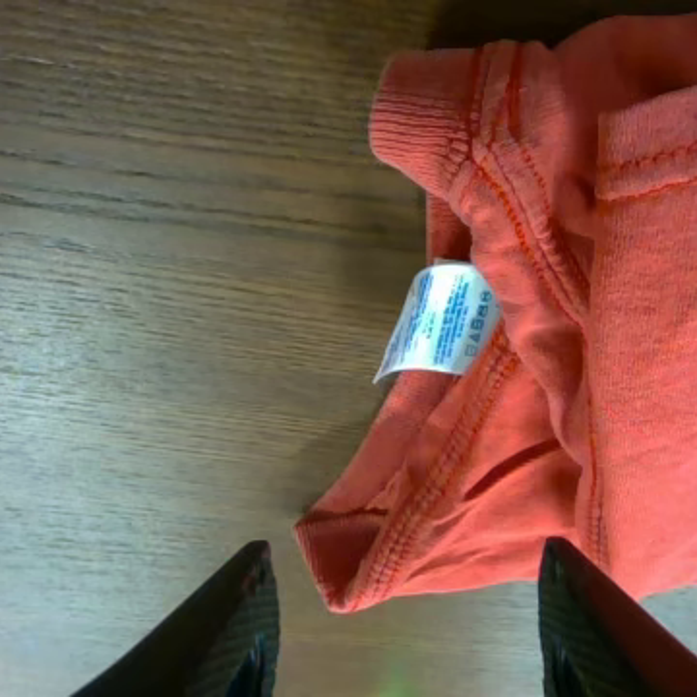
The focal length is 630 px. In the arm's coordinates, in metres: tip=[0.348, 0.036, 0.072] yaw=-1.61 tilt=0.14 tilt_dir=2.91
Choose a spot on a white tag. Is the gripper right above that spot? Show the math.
White tag: at (452, 310)
Going straight down, the gripper lands at: (417, 320)
Offset right in the image ≈ 0.008 m
Offset up in the image ≈ 0.003 m
Image right, in the arm's axes = (cos(yaw), sin(yaw)) = (cos(-1.61), sin(-1.61)) = (-0.039, -0.999)
Image up, in the arm's axes = (-sin(yaw), cos(yaw)) = (0.999, -0.039)
Move = offset right × image right + offset up × image up = 0.008 × (-0.039, -0.999) + 0.003 × (0.999, -0.039) = (0.003, -0.008) m
Target = tip + move = (0.348, 0.036) + (0.003, -0.008) = (0.351, 0.028) m
Length of the move = √(0.003² + (-0.008)²) = 0.009 m
Lined up (within 0.02 m)? 0.009 < 0.02, so yes
